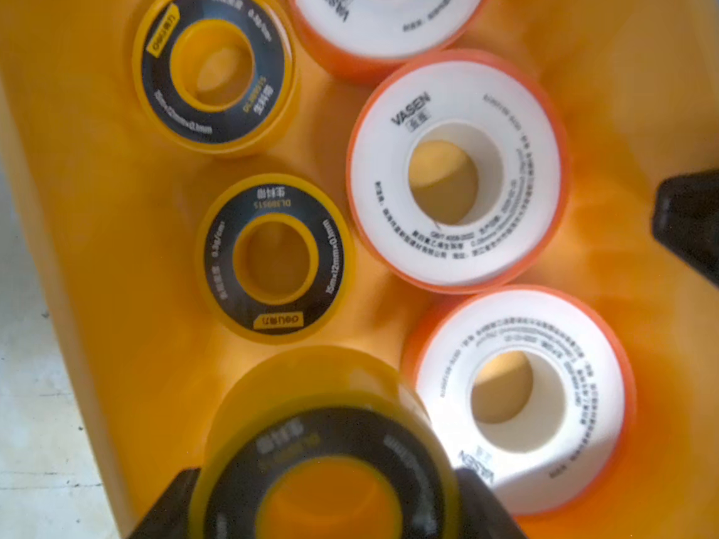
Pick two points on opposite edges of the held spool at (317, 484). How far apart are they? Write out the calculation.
True size ≈ 4.5 cm
Edge pixels: (198, 482), (455, 488)
Size in the image = sqrt((455 - 198)^2 + (488 - 482)^2) = 257 px
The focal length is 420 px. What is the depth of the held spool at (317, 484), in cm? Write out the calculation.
Depth = focal length * true size / size in the image = 420 * 4.5 / 257 = 7.4 cm
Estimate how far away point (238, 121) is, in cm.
14.5
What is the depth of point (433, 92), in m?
0.135
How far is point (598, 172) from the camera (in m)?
0.137
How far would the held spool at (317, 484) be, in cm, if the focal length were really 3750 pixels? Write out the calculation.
Depth = focal length * true size / size in the image = 3750 * 4.5 / 257 = 65.7 cm
